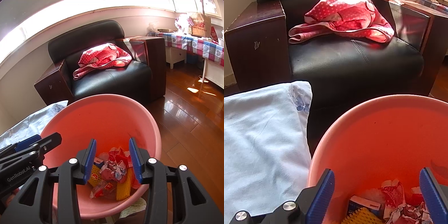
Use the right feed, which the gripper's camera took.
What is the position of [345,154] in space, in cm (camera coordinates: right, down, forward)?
(1.0, 4.5, 18.7)

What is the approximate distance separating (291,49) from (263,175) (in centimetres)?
57.6

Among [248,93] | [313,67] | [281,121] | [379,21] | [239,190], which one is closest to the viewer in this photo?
[239,190]

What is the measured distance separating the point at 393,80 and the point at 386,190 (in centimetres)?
49.6

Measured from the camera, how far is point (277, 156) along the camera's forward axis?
0.181 m

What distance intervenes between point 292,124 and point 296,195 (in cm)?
9.3

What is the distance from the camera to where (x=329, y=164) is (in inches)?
6.23

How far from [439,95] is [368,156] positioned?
40.51 inches

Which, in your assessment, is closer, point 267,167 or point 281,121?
point 267,167

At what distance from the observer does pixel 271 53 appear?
47.1 cm

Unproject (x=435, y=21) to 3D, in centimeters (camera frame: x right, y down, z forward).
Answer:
(37.9, -38.6, 56.8)

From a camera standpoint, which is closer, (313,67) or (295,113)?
(295,113)

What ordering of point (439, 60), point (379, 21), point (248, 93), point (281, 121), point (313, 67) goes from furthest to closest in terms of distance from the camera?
point (379, 21), point (439, 60), point (313, 67), point (248, 93), point (281, 121)

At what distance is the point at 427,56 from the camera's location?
69.3 cm

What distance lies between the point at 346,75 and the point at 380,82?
148 mm

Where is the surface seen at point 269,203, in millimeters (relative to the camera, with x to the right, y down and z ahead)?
(-72, 89, 153)

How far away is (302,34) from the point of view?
2.226 ft

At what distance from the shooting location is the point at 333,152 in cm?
16.6

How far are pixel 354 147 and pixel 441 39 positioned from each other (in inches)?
28.68

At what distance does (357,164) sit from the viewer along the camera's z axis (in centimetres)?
22.2

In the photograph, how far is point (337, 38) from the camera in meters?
0.727

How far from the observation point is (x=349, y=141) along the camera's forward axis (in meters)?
0.188
